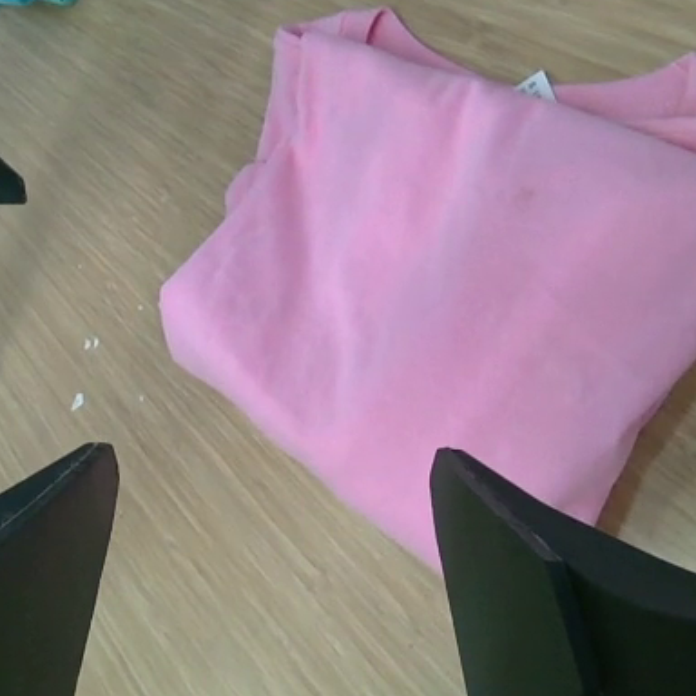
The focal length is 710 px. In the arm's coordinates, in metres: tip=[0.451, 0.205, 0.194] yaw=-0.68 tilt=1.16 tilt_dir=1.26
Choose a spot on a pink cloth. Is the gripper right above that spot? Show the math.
Pink cloth: pixel (463, 261)
Spot straight below the gripper: (553, 477)
Offset right in the image ~ -0.013 m
Offset up in the image ~ 0.080 m
Image right, in the arm's axes = (cos(yaw), sin(yaw)) = (cos(-0.68), sin(-0.68)) = (0.778, -0.629)
Image up, in the arm's axes = (-sin(yaw), cos(yaw)) = (0.629, 0.778)
Move = offset right * image right + offset up * image up = -0.013 * (0.778, -0.629) + 0.080 * (0.629, 0.778) = (0.040, 0.070) m
New position = tip + move = (0.451, 0.205) + (0.040, 0.070) = (0.491, 0.275) m
Length of the move = sqrt(0.040**2 + 0.070**2) = 0.081 m
Lined up (within 0.02 m)? 0.081 >= 0.02, so no
